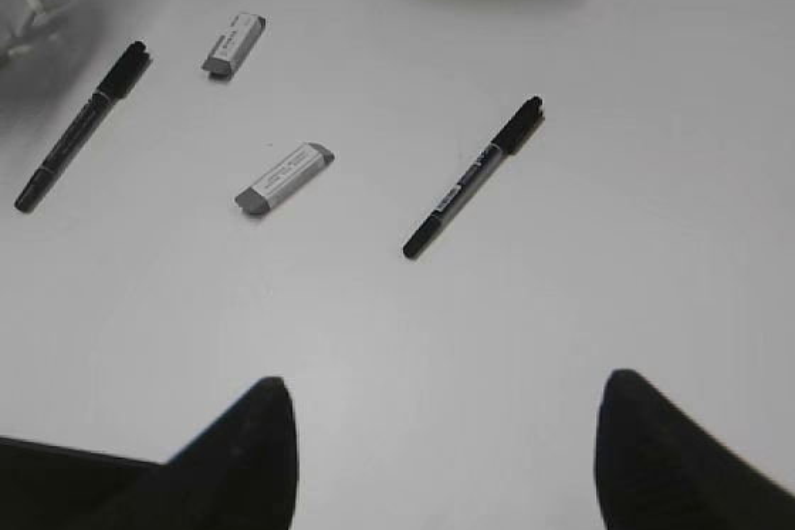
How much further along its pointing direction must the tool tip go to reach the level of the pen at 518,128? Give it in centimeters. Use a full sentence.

Moving straight along its axis, the tool tip reaches the level of the pen at 518,128 after 32.6 centimeters.

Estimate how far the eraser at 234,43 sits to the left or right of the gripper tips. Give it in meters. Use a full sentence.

Measured left/right from the fingertips, the eraser at 234,43 sits 0.134 meters left.

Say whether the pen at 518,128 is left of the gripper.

No

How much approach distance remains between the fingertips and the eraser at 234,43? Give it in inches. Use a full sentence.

Measured along the approach axis, the fingertips are short of the eraser at 234,43 by 15.4 inches.

